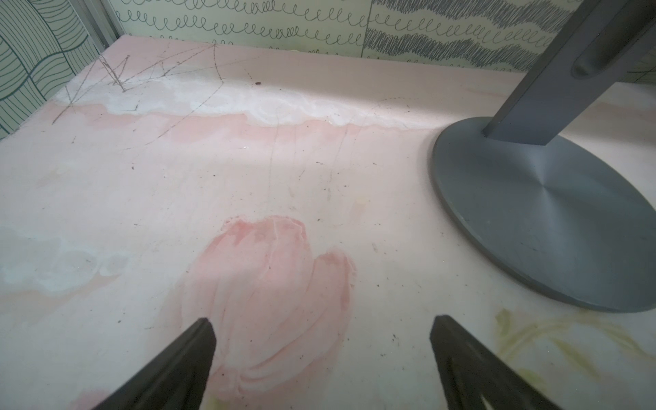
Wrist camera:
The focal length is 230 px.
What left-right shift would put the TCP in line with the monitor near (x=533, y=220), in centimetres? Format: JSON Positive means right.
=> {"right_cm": 17.2}
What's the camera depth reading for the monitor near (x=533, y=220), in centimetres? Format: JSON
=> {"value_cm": 18.9}
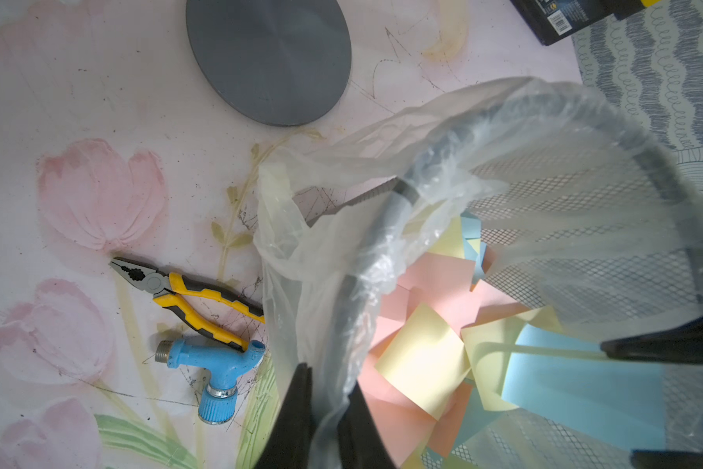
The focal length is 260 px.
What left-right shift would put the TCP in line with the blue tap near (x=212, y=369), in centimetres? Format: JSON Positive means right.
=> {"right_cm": -12.1}
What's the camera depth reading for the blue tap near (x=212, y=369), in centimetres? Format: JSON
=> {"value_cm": 28.6}
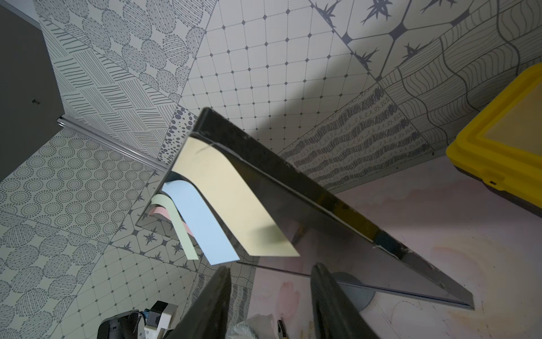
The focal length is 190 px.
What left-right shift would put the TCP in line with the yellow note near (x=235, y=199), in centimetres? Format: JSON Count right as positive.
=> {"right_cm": -2.0}
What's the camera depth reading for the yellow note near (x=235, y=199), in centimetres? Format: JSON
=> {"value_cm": 10.7}
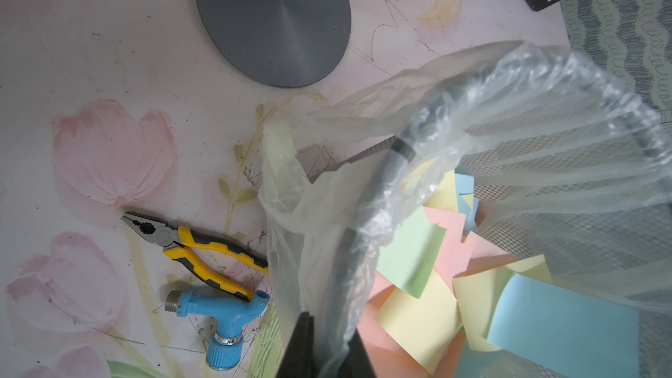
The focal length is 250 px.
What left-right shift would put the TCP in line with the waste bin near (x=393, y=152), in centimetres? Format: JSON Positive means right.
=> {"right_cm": 2.3}
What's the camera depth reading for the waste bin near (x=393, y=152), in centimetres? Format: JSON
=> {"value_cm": 8.3}
